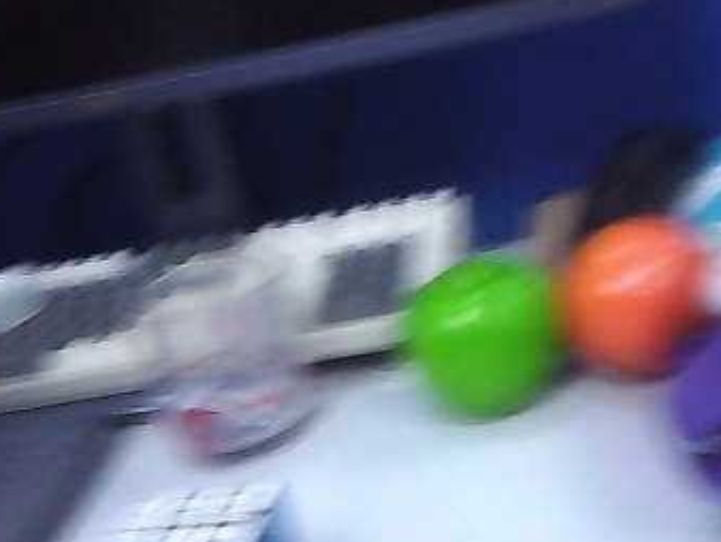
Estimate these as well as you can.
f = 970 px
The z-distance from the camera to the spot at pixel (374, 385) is 0.546m.
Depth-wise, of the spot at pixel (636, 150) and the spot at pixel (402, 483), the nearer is the spot at pixel (402, 483).
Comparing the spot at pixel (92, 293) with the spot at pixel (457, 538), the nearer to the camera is the spot at pixel (457, 538).
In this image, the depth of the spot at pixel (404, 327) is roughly 0.485m.
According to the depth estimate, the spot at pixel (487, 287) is 0.466m from the camera.
